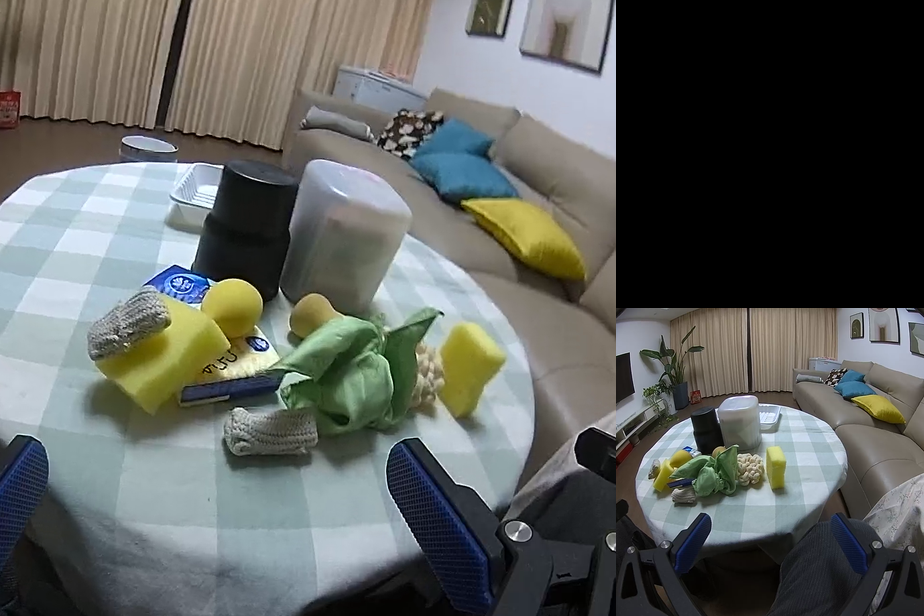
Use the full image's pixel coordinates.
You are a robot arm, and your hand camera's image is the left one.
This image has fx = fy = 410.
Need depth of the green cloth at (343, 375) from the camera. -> about 258 mm
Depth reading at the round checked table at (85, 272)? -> about 336 mm
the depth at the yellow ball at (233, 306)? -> about 265 mm
